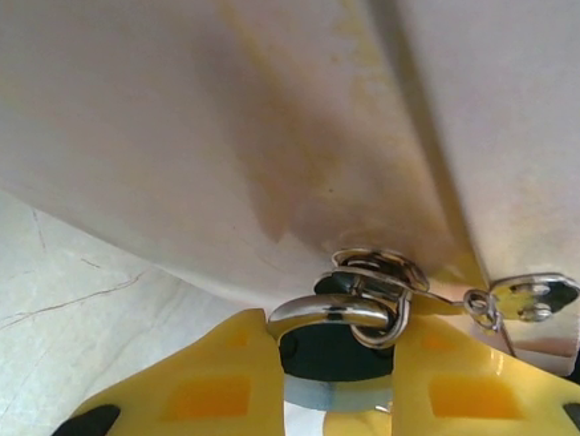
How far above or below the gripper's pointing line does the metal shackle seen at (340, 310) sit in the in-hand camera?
up by 1.9 centimeters
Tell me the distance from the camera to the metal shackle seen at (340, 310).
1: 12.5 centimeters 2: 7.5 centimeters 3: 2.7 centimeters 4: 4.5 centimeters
2
